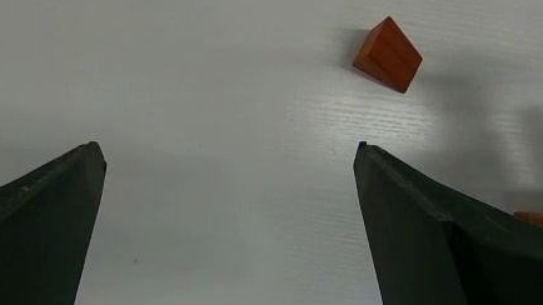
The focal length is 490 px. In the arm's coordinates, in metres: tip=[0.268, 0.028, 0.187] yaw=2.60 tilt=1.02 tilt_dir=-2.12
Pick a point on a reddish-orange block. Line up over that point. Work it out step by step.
Reddish-orange block: at (387, 55)
Where the gripper would land: (231, 161)
Error right in the image: about 0.101 m
Error up in the image: about 0.067 m
Image right, in the arm's axes = (cos(yaw), sin(yaw)) = (cos(2.60), sin(2.60)) = (-0.857, 0.516)
Image up, in the arm's axes = (-sin(yaw), cos(yaw)) = (-0.516, -0.857)
Move = error right * image right + error up * image up = 0.101 * (-0.857, 0.516) + 0.067 * (-0.516, -0.857) = (-0.121, -0.005) m
Goal = tip + move = (0.268, 0.028) + (-0.121, -0.005) = (0.147, 0.023) m
Length of the move = sqrt((-0.121)^2 + (-0.005)^2) = 0.121 m
Lined up before moving (within 0.02 m)? 0.121 >= 0.02, so no
